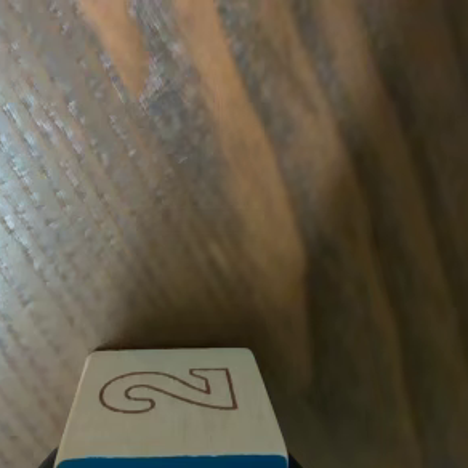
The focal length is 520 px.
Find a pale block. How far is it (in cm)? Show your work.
Location: (170, 462)
Edge pixels: (56, 463), (286, 463)
Span in pixels = 286 - 56 = 230 px
Real span ≈ 3.0 cm
Depth = focal length · real span / span in pixels = 520 · 3.0 / 230 = 6.8 cm
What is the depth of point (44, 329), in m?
0.091
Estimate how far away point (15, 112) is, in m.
0.079
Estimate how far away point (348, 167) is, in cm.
8.6
